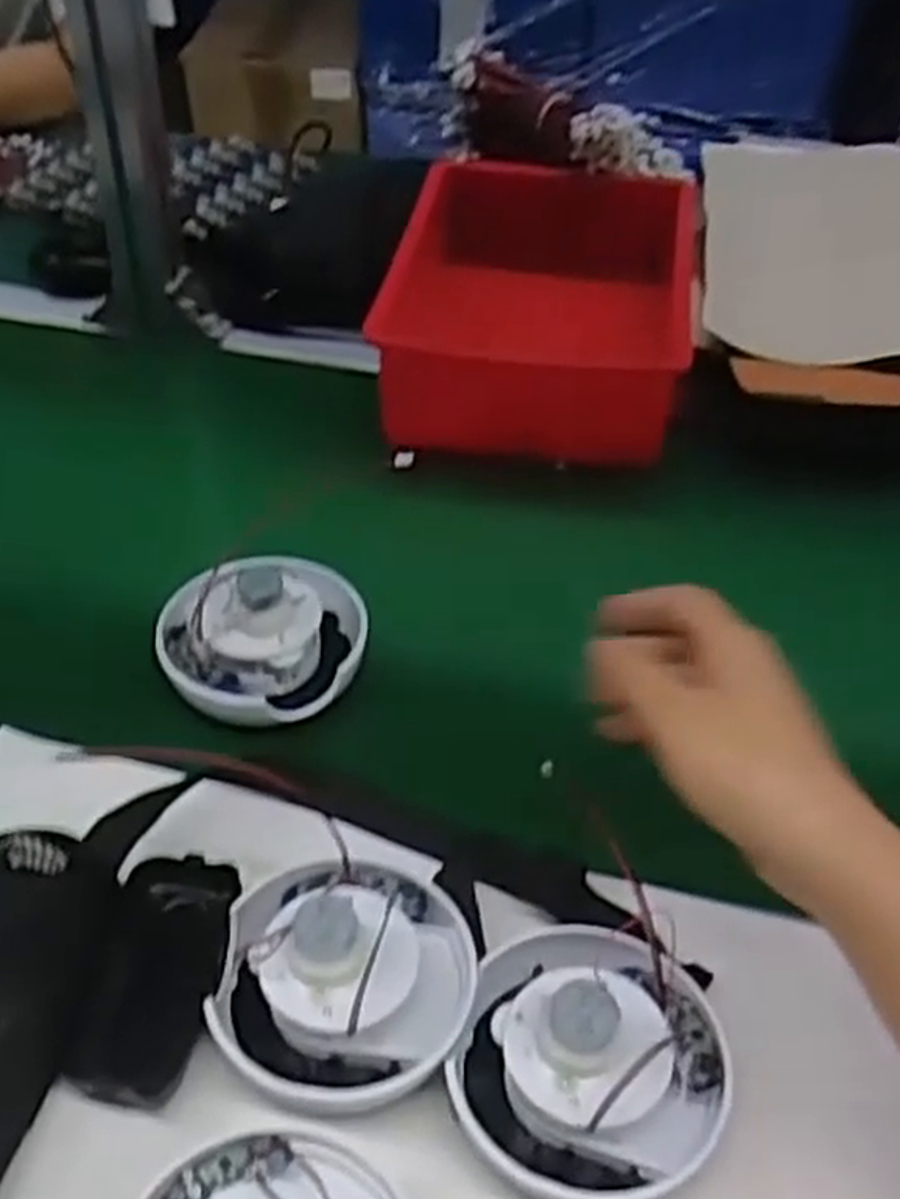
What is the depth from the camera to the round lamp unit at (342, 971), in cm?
46.6
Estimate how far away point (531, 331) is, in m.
0.801
